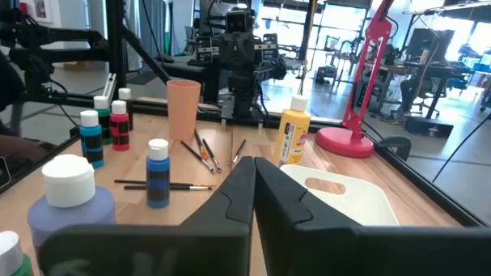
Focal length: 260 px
Does the white cap at [158, 145] need moving right or left to be centred horizontally in the frame? right
The yellow bottle at [295, 119] stays where it is. Does the white cap at [158, 145] need to be moved left or right to reach it? right
Against the white-capped blue bottle at [157, 162], is the yellow bottle at [295, 119] down or up in the picture? up
From the viewpoint of the camera, is the white-capped blue bottle at [157, 162] to the right or left of the yellow bottle at [295, 119]? left
